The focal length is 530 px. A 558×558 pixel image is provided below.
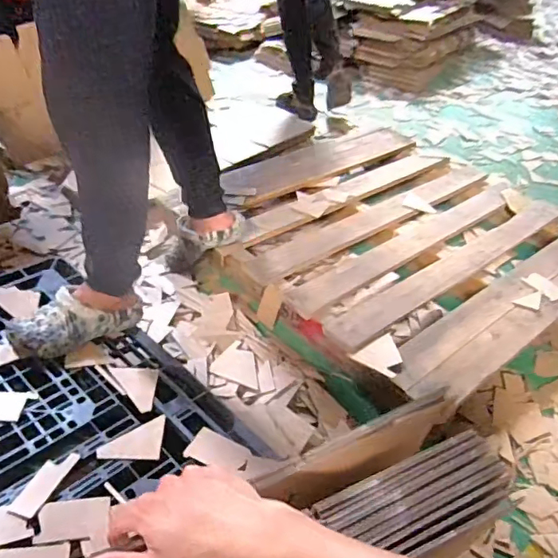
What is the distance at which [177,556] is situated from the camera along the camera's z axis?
0.34m

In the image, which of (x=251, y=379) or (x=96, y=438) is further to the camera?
(x=251, y=379)

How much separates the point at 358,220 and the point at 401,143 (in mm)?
451

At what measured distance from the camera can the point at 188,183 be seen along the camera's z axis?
1203mm

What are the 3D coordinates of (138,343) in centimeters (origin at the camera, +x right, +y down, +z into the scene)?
(-27.8, 13.2, 105.1)

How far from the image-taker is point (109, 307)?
103.3 cm

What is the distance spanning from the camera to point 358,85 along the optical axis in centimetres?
264.4

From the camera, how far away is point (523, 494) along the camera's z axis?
0.97 m

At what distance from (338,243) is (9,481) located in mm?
987

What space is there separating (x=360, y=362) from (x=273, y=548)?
76.1 centimetres

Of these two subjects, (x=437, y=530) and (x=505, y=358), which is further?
(x=505, y=358)

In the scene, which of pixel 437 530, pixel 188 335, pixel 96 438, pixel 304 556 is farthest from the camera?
pixel 188 335

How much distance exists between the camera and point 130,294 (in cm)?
105.5

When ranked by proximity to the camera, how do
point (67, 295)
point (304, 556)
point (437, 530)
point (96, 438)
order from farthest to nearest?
point (67, 295) → point (96, 438) → point (437, 530) → point (304, 556)

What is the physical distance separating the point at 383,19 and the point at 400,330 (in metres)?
1.89

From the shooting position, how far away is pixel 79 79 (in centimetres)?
88.1

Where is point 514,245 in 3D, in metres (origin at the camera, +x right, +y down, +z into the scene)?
(0.693, -0.091, 1.585)

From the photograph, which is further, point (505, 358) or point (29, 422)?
point (505, 358)

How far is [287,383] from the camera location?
3.465 ft

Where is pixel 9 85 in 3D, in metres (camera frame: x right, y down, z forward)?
(-0.833, -0.587, 1.752)

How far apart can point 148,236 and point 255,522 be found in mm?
1241

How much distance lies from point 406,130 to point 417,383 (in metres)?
1.53

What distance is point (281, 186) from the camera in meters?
1.63
